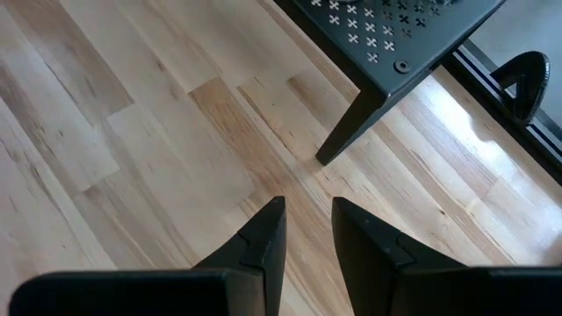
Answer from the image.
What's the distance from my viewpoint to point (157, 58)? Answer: The depth is 291 millimetres.
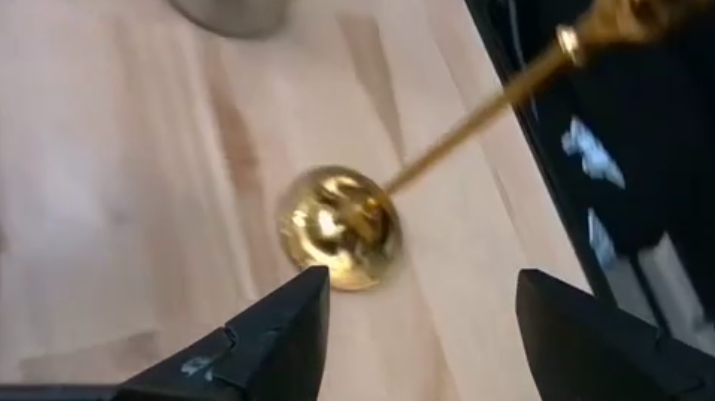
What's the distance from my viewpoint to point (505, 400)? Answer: The depth is 260 millimetres.
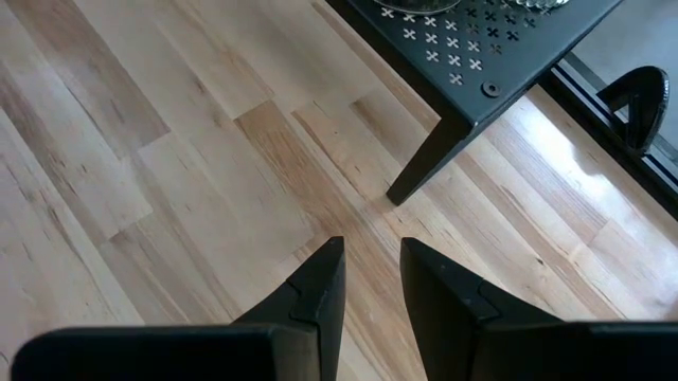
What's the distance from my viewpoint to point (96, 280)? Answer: The depth is 232 millimetres.
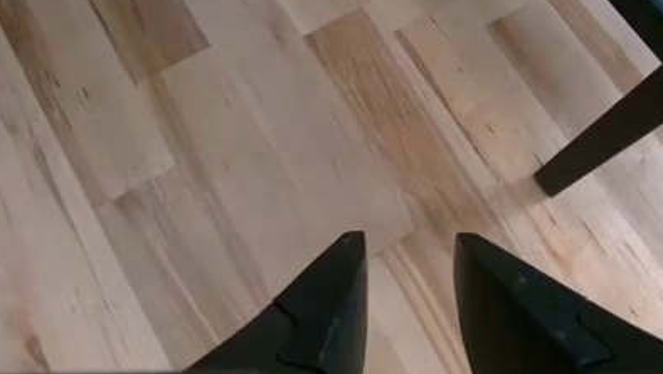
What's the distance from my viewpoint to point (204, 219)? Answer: The depth is 268 millimetres.
